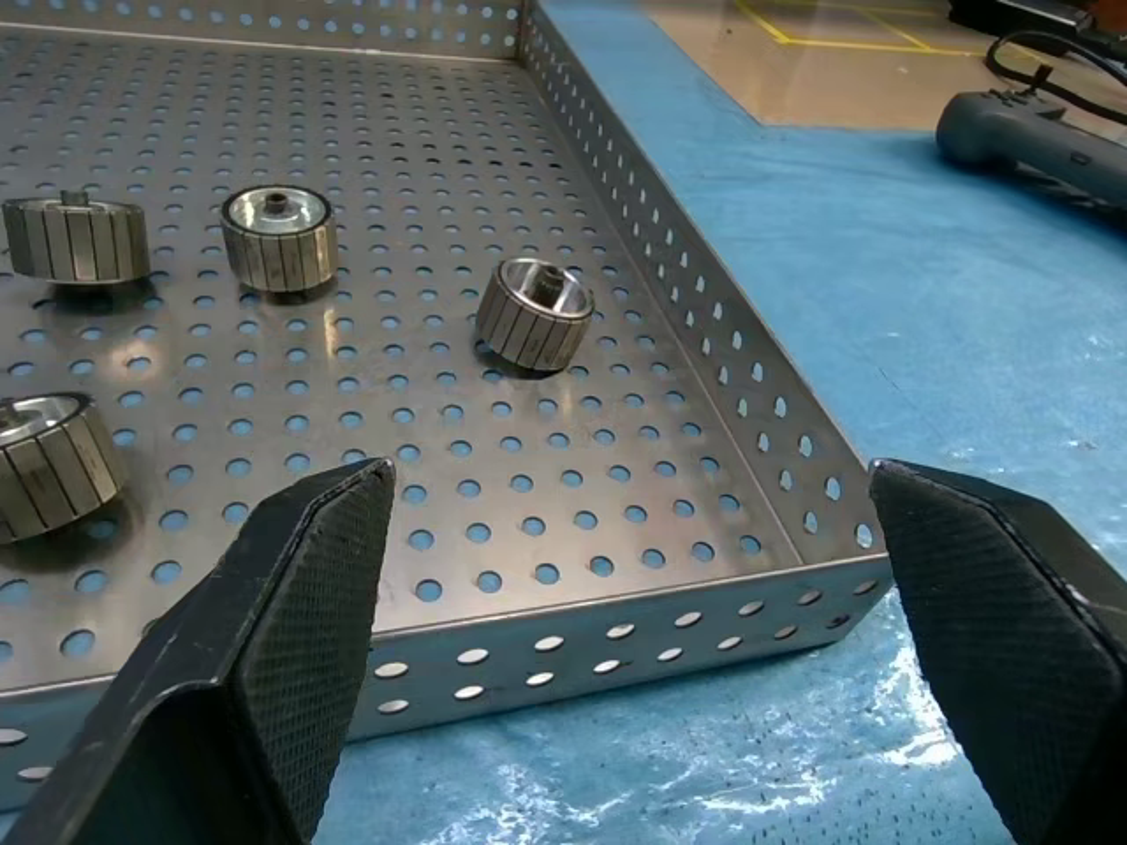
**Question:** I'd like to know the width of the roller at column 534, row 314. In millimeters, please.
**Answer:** 35 millimetres

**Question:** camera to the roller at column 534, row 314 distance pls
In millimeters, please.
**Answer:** 213 millimetres

